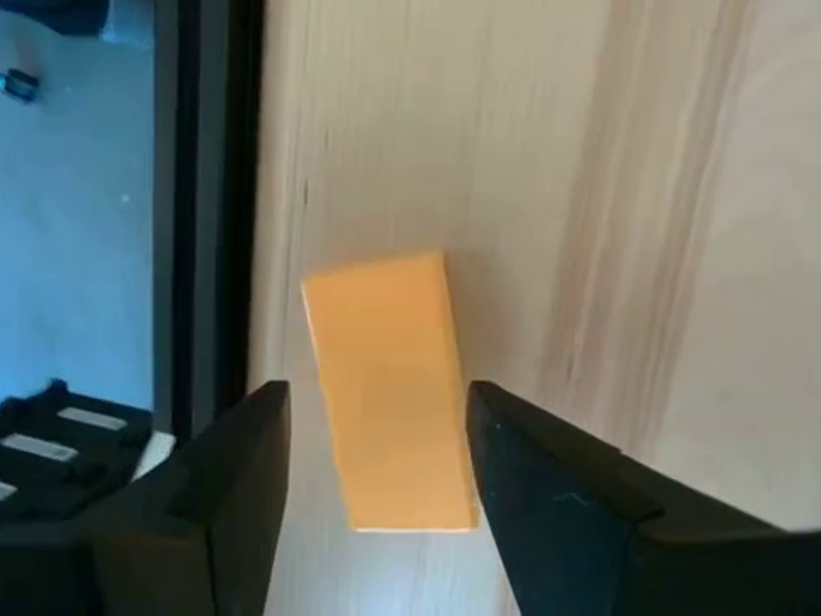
Q1. Tell me how far the end effector's fingertips are from the orange block at pixel (383,392). Measure in millimeters. Tell me briefly.
A1. Close to 11 mm.

